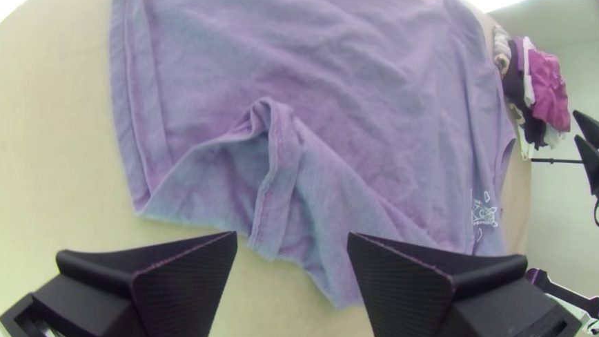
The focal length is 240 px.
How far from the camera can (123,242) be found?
0.453 ft

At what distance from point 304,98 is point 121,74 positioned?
0.151 metres

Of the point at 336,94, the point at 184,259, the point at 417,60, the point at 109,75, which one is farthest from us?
the point at 417,60

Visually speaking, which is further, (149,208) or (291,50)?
(291,50)

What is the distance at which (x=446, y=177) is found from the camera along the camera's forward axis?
255 millimetres

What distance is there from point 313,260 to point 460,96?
11.76 inches

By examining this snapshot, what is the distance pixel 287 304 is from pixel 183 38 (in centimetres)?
24.1

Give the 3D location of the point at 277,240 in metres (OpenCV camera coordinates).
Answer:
(-0.016, 0.053, 0.168)

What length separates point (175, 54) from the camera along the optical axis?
0.491ft

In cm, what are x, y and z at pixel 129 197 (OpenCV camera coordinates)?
(-12.4, 2.0, 14.1)

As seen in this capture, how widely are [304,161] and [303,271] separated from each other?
101mm

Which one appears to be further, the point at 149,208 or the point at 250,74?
the point at 250,74

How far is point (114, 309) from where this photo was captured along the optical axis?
0.104ft

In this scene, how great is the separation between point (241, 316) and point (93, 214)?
14.9 centimetres

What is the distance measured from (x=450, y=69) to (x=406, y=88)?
0.119 metres

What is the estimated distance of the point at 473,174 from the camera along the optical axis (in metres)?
0.286

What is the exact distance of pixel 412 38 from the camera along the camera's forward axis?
238 mm

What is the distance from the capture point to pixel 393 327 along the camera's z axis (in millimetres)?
63

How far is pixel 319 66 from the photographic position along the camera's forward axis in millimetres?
192

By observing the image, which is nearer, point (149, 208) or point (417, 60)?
point (149, 208)

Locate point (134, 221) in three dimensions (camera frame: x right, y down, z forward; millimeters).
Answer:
(-122, 38, 142)

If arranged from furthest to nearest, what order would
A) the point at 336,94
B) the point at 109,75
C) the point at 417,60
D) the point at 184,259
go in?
the point at 417,60 → the point at 336,94 → the point at 109,75 → the point at 184,259

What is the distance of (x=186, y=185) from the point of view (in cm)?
15.2
